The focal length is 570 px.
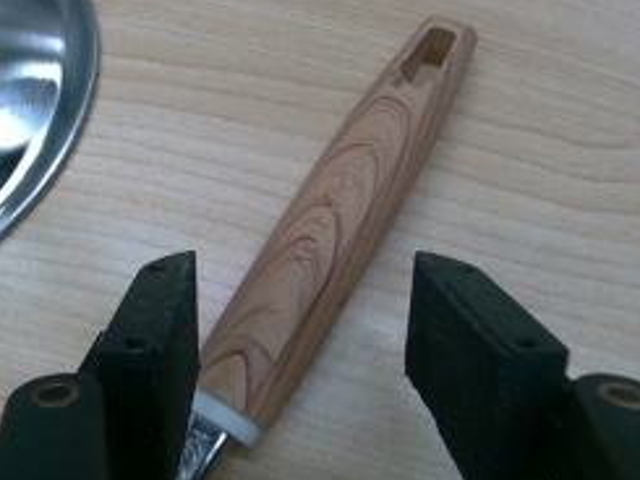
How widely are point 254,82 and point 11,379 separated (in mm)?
102

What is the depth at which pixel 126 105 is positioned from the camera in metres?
0.16

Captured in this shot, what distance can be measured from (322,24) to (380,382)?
10.4 centimetres

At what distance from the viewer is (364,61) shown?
0.543 feet

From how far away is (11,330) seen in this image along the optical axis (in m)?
0.13

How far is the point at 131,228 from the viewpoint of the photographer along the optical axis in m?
0.14

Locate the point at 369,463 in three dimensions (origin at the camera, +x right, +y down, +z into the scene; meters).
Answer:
(0.011, 0.050, 0.126)

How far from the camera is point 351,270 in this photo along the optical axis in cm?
12.8

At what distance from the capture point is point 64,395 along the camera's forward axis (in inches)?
2.57

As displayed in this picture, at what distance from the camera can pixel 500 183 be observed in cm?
15.3

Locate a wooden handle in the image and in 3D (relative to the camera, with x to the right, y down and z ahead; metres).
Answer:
(346, 228), at (0.005, -0.003, 0.127)

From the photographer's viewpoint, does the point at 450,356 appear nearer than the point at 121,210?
Yes

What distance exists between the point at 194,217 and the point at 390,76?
6.2cm

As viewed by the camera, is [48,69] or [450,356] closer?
[450,356]

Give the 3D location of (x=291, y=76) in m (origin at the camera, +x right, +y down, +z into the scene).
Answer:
(-0.009, -0.046, 0.163)

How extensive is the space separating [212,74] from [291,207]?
0.178 ft

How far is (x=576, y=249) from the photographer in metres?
0.15

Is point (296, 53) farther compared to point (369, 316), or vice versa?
point (296, 53)
